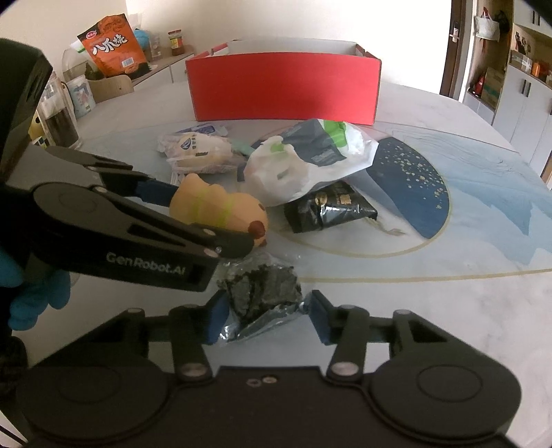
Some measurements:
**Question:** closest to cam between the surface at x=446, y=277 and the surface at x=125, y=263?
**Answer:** The surface at x=125, y=263

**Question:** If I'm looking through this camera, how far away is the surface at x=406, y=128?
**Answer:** 34.5 cm

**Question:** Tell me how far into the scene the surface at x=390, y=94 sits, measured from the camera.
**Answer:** 46.1 cm

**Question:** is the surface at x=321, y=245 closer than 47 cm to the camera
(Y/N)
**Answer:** Y

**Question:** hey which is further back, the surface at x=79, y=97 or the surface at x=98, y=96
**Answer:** The surface at x=98, y=96

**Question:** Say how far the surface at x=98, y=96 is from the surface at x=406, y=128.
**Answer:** 87.7 cm

